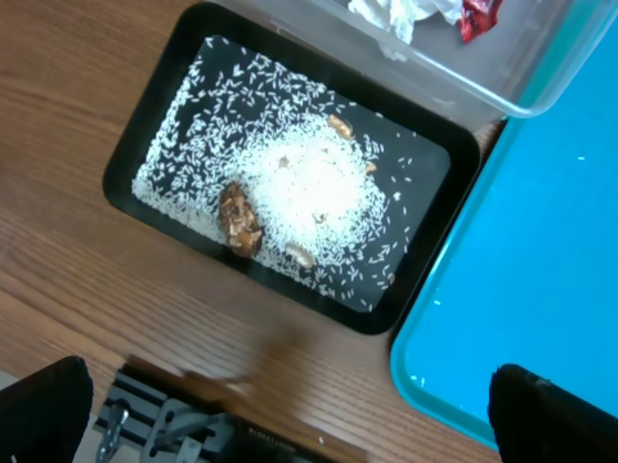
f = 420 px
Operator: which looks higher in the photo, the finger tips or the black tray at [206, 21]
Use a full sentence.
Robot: In the photo, the black tray at [206, 21] appears higher than the finger tips.
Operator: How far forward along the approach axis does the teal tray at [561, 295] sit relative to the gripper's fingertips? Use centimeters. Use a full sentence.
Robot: The gripper's remaining advance to be level with the teal tray at [561, 295] is 23.8 centimeters.
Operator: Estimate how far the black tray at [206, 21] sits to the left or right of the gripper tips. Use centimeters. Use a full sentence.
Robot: Seen from the wrist camera, the black tray at [206, 21] is offset from the fingertips by 7.3 centimeters left.
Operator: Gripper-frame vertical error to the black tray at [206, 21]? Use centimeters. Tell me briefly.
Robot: Move 7.8 centimeters up.
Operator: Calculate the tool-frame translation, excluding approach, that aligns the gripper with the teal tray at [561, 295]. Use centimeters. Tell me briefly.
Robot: The gripper should go 24.1 centimeters right and 14.1 centimeters down.
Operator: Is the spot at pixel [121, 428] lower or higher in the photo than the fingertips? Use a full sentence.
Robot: In the photo, the spot at pixel [121, 428] appears lower than the fingertips.
